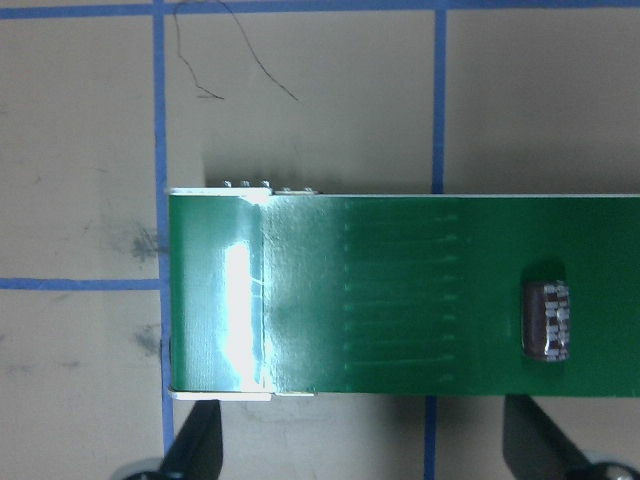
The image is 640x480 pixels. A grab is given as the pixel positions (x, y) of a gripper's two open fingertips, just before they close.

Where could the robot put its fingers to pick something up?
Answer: [[543, 380], [554, 259]]

